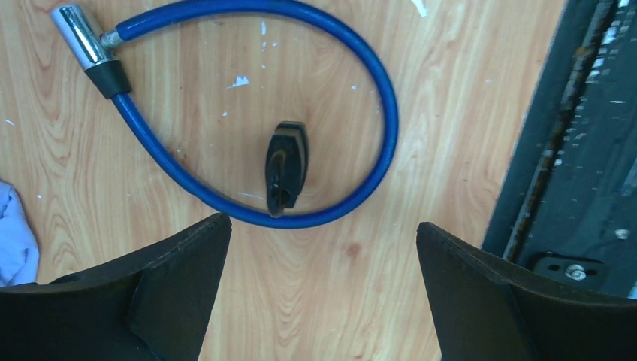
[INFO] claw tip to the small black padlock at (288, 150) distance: 7.8 cm
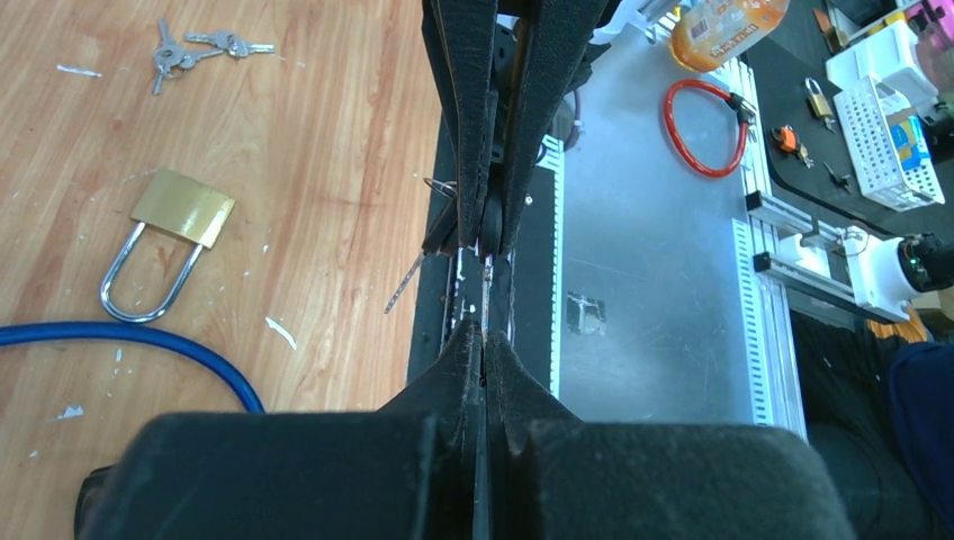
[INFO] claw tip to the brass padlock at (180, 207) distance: 32.0 cm
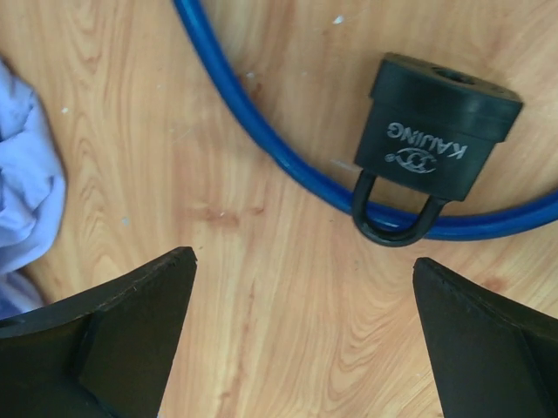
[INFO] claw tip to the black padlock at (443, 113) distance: 7.8 cm
